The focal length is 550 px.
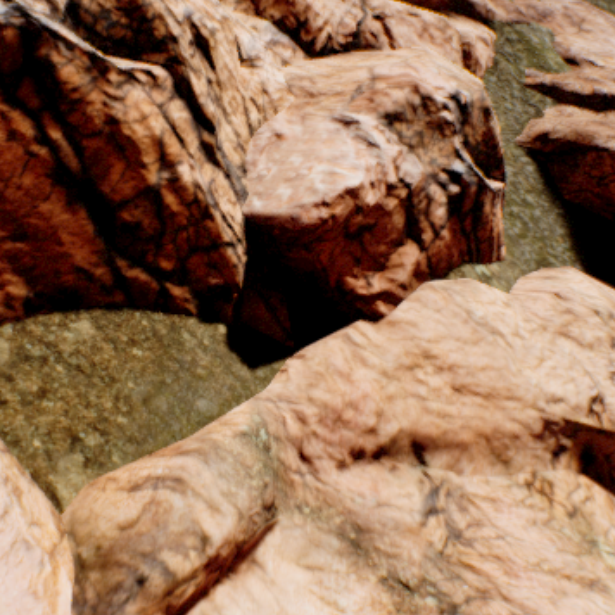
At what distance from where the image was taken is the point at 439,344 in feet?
69.5

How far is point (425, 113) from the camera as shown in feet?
76.5

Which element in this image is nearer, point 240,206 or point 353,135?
point 240,206

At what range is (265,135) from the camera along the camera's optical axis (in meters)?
22.5

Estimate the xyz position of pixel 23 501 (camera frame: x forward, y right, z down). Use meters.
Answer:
(13.35, -6.91, 4.65)

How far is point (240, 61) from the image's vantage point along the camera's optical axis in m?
24.6

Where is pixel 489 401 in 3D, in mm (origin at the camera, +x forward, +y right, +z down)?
(20990, 6430, 3258)

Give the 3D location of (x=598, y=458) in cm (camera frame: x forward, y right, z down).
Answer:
(2187, 1046, 535)

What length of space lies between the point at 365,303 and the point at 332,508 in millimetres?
7516

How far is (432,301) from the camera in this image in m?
22.4

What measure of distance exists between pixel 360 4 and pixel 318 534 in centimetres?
2782

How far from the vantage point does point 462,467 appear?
20.1 metres

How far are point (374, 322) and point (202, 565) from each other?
10990 millimetres

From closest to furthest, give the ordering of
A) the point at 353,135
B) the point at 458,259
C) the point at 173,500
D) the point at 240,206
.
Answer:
the point at 173,500, the point at 240,206, the point at 353,135, the point at 458,259

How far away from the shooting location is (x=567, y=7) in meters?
48.7

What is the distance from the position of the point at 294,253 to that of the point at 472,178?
351 inches

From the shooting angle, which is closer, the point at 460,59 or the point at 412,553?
the point at 412,553

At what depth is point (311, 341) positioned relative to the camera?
21.2 m

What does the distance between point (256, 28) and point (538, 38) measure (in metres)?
27.7

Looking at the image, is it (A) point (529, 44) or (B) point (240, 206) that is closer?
(B) point (240, 206)

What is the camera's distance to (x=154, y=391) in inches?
668

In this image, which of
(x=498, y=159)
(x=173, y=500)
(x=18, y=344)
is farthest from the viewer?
(x=498, y=159)

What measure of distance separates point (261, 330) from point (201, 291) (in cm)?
279
